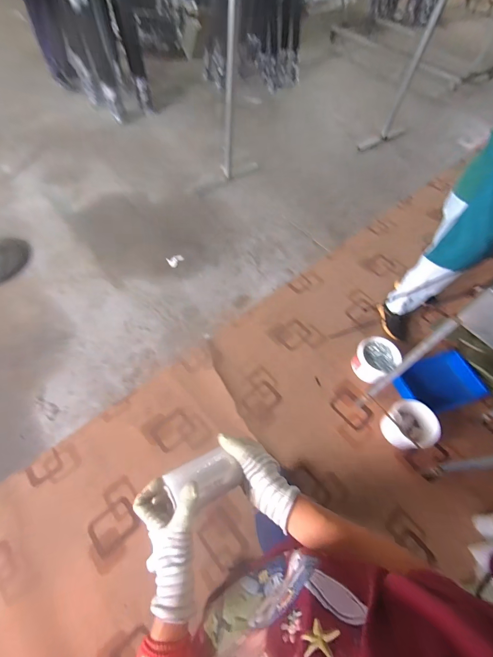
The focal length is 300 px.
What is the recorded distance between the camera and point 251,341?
158.1cm

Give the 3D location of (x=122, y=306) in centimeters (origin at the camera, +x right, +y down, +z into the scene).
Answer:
(-70.4, -12.3, 166.7)

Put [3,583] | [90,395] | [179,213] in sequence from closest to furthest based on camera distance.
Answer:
[3,583], [90,395], [179,213]

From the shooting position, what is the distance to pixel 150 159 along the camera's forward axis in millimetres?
2201

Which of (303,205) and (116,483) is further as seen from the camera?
(303,205)

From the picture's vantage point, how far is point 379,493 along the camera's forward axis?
1.26 m

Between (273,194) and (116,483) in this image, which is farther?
(273,194)

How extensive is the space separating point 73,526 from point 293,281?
1.55 m

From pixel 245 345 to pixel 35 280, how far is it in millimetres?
1264

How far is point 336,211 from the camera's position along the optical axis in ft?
7.39

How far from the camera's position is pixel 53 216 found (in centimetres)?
186.8

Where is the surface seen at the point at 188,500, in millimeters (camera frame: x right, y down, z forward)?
(-73, 214, 378)

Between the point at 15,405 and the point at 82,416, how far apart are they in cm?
58.0

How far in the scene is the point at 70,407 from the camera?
1.39 metres

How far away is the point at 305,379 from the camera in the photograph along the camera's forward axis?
1.52 m

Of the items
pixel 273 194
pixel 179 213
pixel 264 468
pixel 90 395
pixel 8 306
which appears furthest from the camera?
pixel 273 194

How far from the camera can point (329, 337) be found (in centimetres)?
165.7

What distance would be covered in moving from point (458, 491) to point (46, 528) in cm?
162.4

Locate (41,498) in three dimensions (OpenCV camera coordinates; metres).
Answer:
(-0.822, 0.674, 1.185)

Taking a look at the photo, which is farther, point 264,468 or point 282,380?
point 282,380

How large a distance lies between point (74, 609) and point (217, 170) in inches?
99.70

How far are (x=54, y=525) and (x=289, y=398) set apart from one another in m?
1.08

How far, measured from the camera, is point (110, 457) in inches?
50.98
